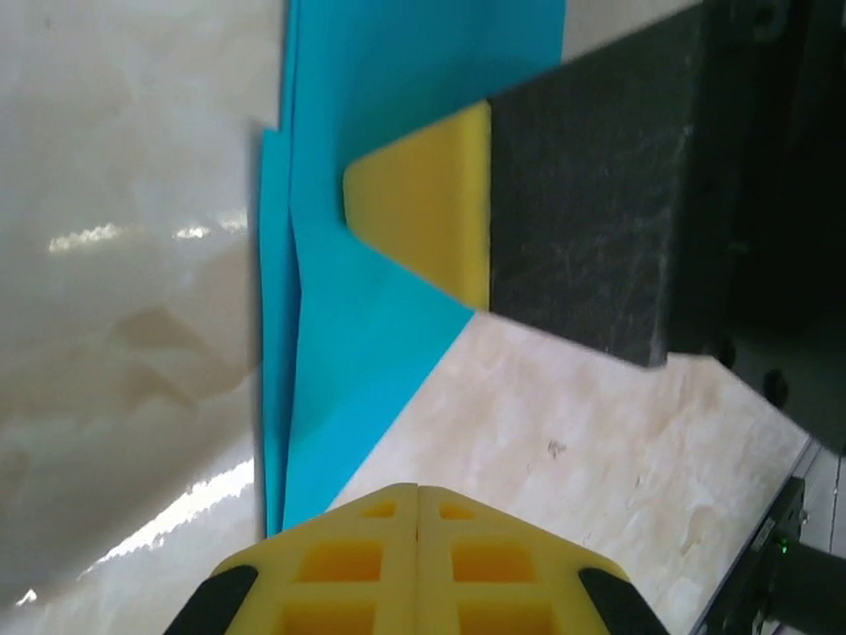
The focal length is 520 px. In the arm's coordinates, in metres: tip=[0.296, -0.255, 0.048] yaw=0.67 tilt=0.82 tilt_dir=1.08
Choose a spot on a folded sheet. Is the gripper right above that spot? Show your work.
Folded sheet: pixel (358, 331)
Going straight down, the gripper lands at: (313, 456)
Offset right in the image: about 0.013 m
Offset up in the image: about 0.026 m
Image right, in the arm's axes = (cos(yaw), sin(yaw)) = (cos(0.67), sin(0.67)) = (0.784, 0.621)
Image up, in the arm's axes = (-sin(yaw), cos(yaw)) = (-0.621, 0.784)
Move = offset right * image right + offset up * image up = 0.013 * (0.784, 0.621) + 0.026 * (-0.621, 0.784) = (-0.006, 0.028) m
New position = tip + move = (0.296, -0.255) + (-0.006, 0.028) = (0.290, -0.227) m
Distance to move = sqrt((-0.006)^2 + 0.028^2) = 0.029 m
Lined up (within 0.02 m)? 0.029 >= 0.02, so no
